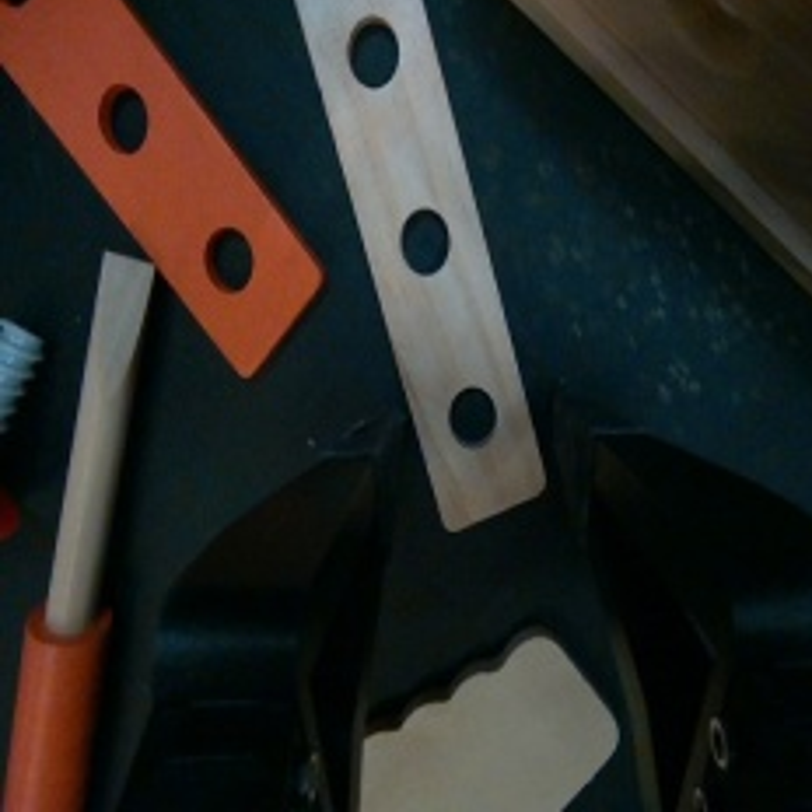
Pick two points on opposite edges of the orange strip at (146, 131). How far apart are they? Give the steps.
Physical size ~ 3.0 cm
Edges: (87, 175), (191, 98)
Apparent size = sqrt((191 - 87)**2 + (175 - 98)**2) = 129 px
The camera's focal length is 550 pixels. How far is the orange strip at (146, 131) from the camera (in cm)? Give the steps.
Distance from the camera = focal length * physical size / apparent size = 550 * 3.0 / 129 = 12.8 cm
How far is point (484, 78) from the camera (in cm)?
13.4
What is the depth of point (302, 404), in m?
0.144
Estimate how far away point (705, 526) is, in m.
0.082
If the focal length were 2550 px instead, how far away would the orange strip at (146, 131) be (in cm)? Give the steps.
Distance from the camera = focal length * physical size / apparent size = 2550 * 3.0 / 129 = 59.3 cm
